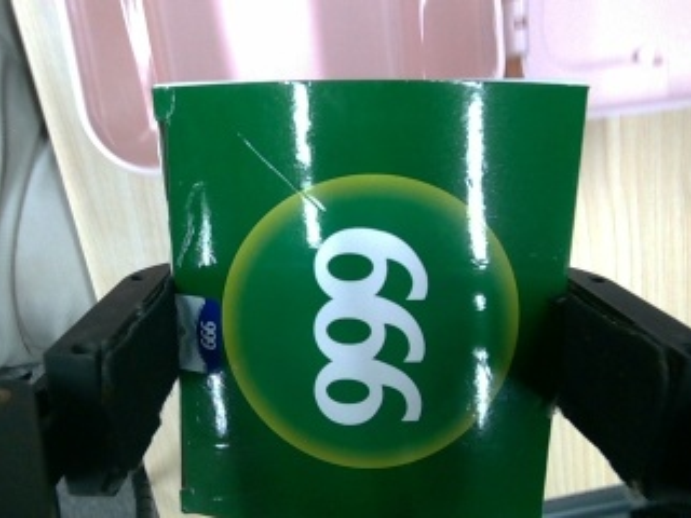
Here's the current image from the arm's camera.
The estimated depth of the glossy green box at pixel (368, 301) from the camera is 0.072m.
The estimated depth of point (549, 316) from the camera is 0.077m.
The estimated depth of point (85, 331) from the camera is 0.064m.
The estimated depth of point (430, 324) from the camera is 0.073m.
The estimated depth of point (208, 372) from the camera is 0.075m.
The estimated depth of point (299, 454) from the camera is 0.077m.
